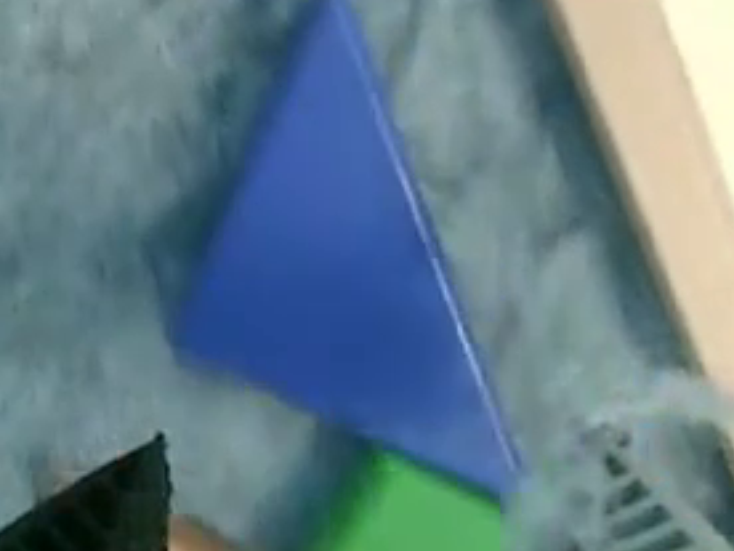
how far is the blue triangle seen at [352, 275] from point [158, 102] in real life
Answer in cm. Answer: 3.1 cm
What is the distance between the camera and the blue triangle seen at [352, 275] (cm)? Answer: 13.9 cm
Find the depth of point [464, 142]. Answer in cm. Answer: 14.5 cm
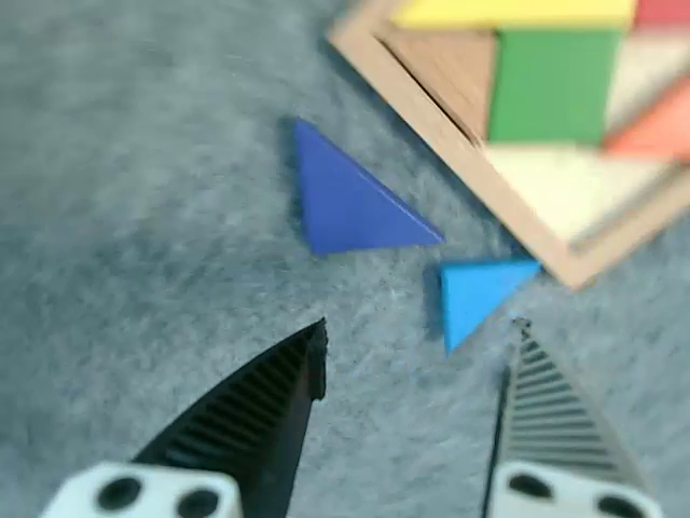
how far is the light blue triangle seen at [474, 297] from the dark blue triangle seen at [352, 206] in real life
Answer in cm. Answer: 5.7 cm
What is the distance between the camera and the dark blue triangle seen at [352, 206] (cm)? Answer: 16.7 cm
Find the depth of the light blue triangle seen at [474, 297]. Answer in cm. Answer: 17.9 cm
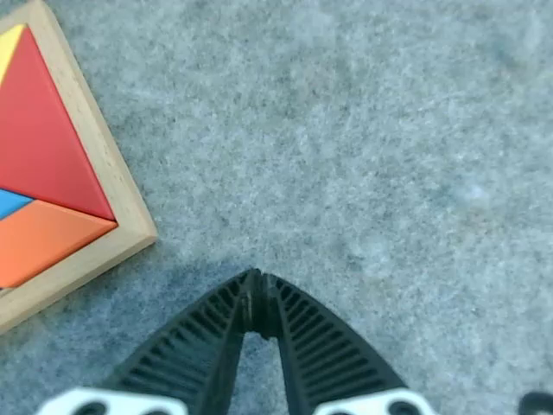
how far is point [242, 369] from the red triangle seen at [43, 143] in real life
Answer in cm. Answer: 11.4 cm
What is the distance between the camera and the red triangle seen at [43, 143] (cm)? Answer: 15.1 cm
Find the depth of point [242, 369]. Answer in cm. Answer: 13.5 cm
